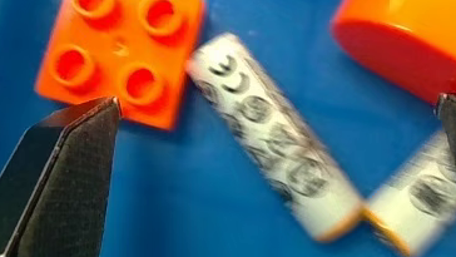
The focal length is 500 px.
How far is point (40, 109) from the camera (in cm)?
11.7
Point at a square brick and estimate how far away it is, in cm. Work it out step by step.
Pixel: (120, 55)
Edges: (55, 23), (189, 60)
Size in the image = sqrt((189 - 55)^2 + (60 - 23)^2) = 139 px
Actual size: about 3.2 cm
Distance from the camera = focal length * actual size / size in the image = 500 * 3.2 / 139 = 11.5 cm
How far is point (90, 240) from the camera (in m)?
0.081
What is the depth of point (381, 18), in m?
0.093
